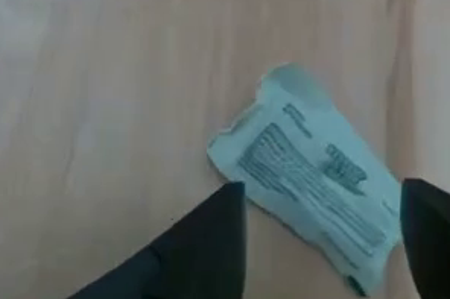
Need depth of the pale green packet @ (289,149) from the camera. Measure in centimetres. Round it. 12 cm from the camera.
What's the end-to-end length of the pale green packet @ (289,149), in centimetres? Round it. I'd say 5 cm.
